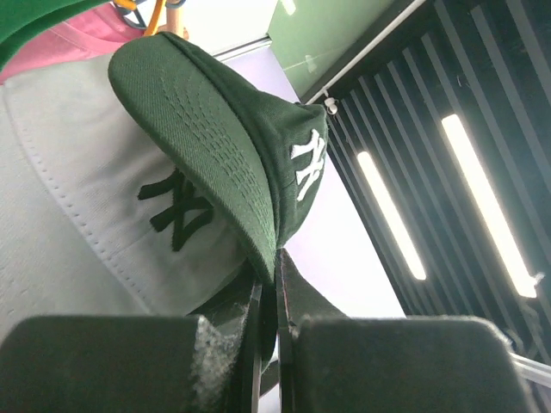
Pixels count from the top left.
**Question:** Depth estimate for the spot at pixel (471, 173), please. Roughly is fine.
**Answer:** around 2.1 m

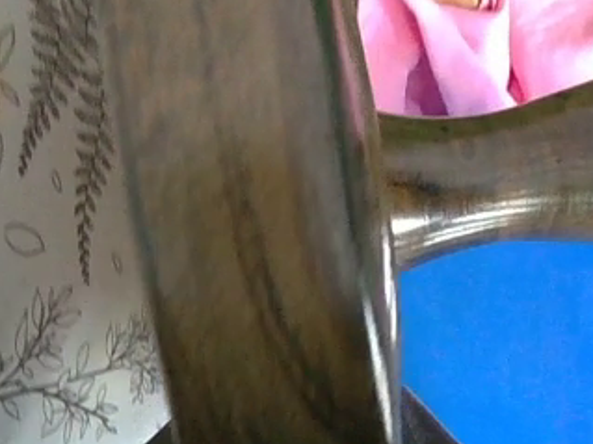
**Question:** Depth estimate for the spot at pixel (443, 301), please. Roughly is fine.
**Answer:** around 0.3 m

